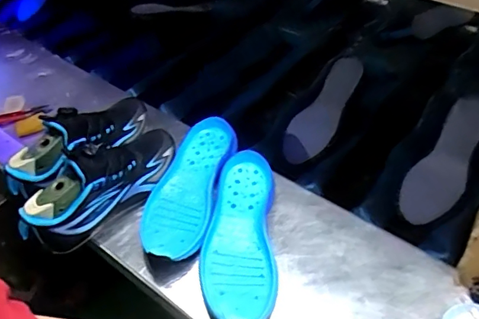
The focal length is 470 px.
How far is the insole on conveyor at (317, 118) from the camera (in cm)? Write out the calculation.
Edges: (362, 63), (287, 162)
Physical size ≈ 21.0 cm
Size in the image = √((362 - 287)² + (162 - 63)²) = 124 px
Depth = focal length × physical size / size in the image = 470 × 21.0 / 124 = 79.6 cm
